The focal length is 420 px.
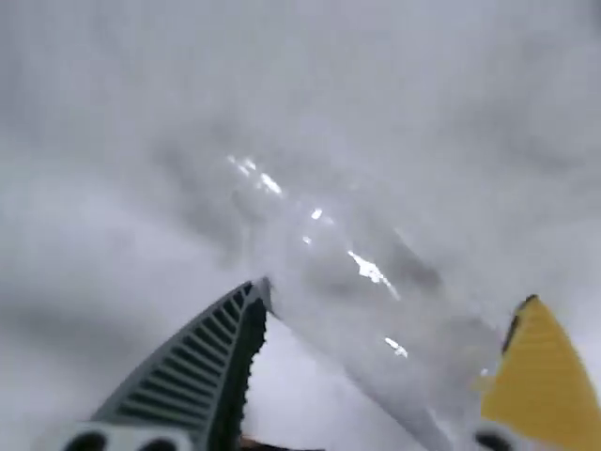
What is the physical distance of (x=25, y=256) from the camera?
0.448 feet

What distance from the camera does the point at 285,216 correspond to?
0.126 meters

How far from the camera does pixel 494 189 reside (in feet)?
0.402

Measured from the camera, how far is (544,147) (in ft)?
0.380

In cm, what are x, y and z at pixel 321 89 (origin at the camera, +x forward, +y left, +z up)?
(10.9, -0.5, 3.5)

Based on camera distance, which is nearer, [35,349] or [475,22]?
[475,22]

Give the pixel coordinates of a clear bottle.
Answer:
[352, 272]

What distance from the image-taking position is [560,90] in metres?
0.109

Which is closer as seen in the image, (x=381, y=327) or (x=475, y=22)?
(x=475, y=22)

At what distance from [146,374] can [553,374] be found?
0.086 meters

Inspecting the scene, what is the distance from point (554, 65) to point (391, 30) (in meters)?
0.042

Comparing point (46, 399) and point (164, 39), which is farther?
point (46, 399)

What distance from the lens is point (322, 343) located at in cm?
14.2

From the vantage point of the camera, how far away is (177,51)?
0.345 ft

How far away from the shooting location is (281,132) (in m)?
0.115

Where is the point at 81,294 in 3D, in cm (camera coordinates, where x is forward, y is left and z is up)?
(14.4, 7.5, -2.3)

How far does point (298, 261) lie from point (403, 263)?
1.28 inches

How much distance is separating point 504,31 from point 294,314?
9.8cm
